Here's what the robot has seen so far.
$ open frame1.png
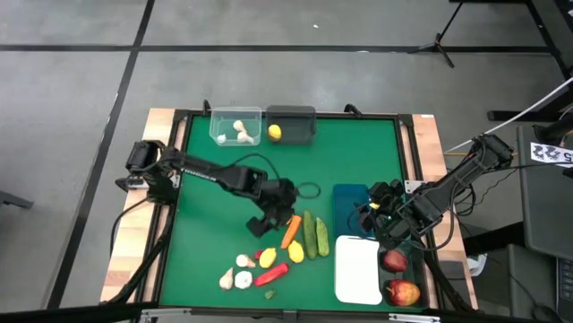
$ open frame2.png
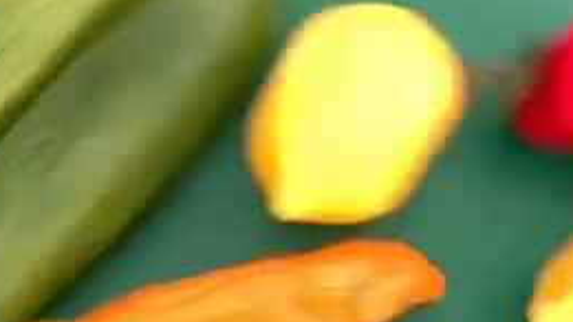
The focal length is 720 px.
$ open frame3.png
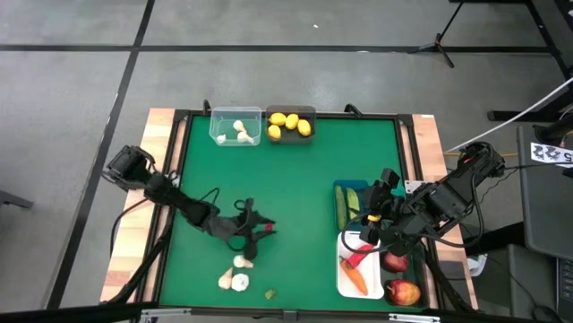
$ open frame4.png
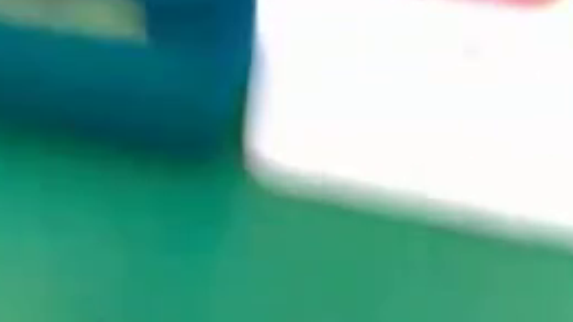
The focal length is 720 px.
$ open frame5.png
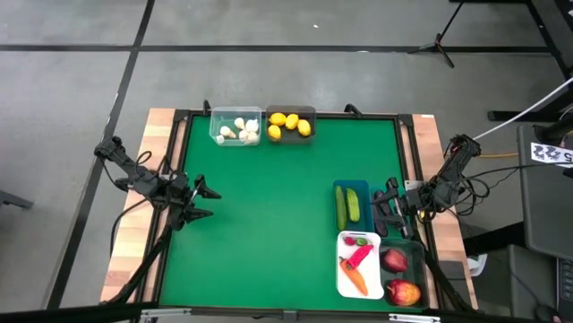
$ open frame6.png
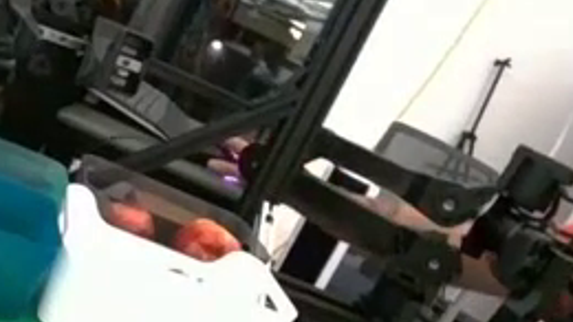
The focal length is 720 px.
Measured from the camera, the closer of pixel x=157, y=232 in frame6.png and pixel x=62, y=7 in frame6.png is pixel x=62, y=7 in frame6.png.
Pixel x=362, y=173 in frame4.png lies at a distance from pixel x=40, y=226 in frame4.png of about fourteen centimetres.
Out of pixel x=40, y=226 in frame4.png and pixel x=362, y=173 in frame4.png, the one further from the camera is pixel x=362, y=173 in frame4.png.
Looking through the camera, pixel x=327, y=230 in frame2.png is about twenty-two centimetres away.
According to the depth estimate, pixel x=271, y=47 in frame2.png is twenty-three centimetres from the camera.
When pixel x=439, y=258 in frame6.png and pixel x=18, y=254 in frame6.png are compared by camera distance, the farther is pixel x=439, y=258 in frame6.png.
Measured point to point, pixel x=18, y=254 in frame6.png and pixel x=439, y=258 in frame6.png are fifty-seven centimetres apart.
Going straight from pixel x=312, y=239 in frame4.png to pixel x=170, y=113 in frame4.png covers eight centimetres.
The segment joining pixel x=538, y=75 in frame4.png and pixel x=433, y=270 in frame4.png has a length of eight centimetres.
